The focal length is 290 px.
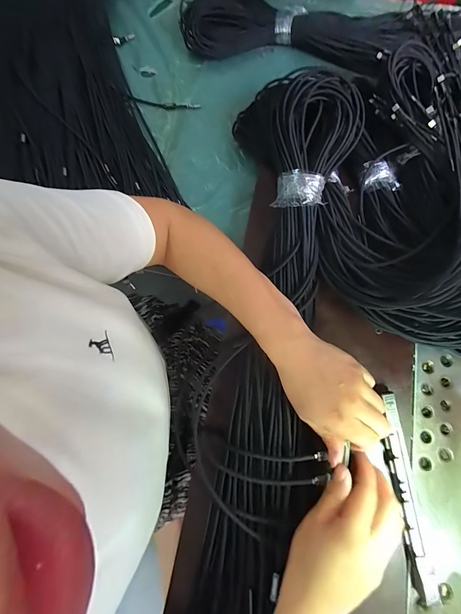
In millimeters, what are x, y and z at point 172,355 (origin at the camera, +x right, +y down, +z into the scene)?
(-89, 68, 500)

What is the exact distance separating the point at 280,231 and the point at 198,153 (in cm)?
20.7

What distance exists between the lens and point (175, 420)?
1.577ft

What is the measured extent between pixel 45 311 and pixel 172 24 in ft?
1.94

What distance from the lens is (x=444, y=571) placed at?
1.053 ft

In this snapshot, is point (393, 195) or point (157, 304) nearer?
point (393, 195)

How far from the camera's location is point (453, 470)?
0.33 meters

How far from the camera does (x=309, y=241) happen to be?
335mm

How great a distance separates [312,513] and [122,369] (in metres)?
0.22

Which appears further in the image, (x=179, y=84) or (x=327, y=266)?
(x=179, y=84)

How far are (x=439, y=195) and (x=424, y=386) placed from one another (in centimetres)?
22.6

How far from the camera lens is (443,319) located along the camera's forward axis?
29.5cm

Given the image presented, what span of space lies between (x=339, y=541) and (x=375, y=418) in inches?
3.93

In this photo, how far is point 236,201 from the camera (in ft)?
1.38

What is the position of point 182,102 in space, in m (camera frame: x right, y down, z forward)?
(-0.083, -0.354, 0.455)

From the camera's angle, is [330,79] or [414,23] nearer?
[330,79]

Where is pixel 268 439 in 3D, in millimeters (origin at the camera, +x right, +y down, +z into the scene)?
(42, 130, 329)

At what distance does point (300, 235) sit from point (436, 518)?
326 mm

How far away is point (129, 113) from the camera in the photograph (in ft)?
1.53

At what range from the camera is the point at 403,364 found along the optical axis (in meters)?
0.35

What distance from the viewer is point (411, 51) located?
33.7cm
